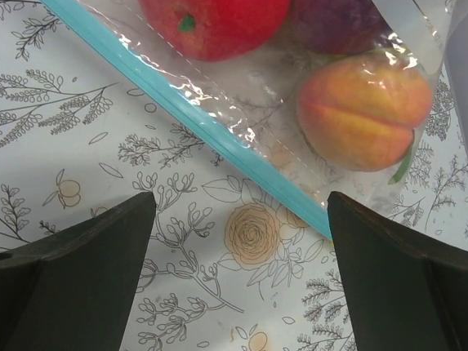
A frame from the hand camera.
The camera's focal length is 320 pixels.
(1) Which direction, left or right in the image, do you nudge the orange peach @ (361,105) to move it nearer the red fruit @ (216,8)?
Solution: left
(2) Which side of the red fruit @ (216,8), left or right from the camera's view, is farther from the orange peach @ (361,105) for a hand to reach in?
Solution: left
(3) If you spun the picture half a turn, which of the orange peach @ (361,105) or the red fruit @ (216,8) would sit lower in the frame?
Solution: the red fruit
